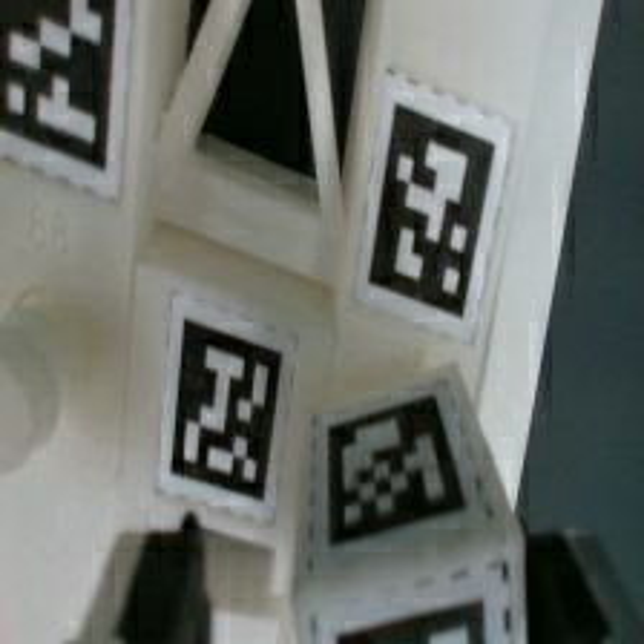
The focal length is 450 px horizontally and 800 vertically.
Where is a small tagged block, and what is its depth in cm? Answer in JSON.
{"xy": [228, 378], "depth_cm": 9.3}
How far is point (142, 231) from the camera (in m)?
0.09
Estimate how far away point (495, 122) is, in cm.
8.8
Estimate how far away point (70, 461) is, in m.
0.09
